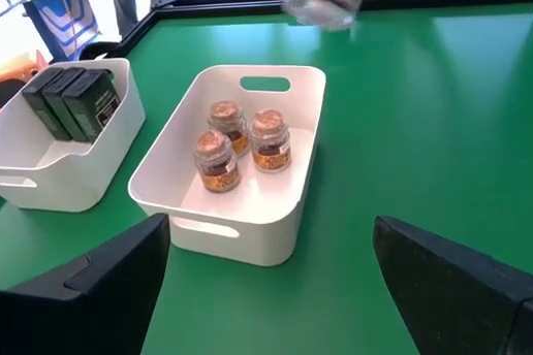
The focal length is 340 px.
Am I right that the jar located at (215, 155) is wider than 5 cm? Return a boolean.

false

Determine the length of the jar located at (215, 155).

6.5 cm

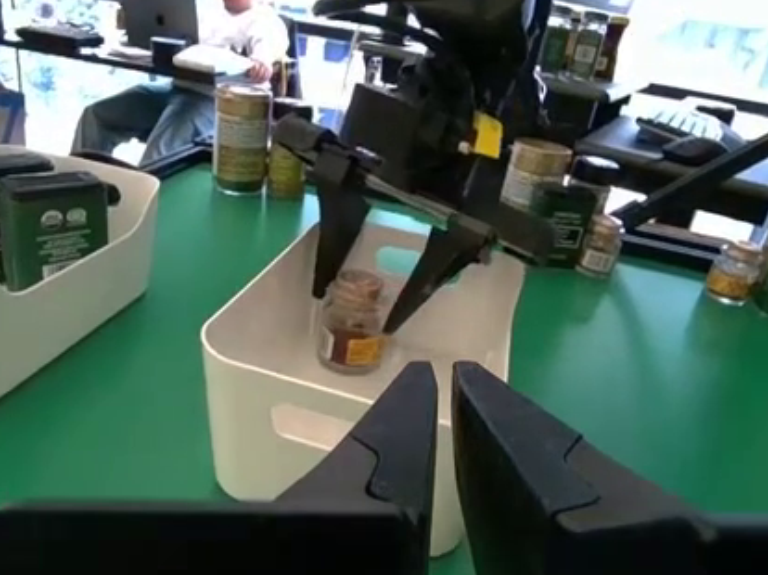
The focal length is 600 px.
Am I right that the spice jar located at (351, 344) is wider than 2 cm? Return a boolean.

true

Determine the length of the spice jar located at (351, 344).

6.6 cm

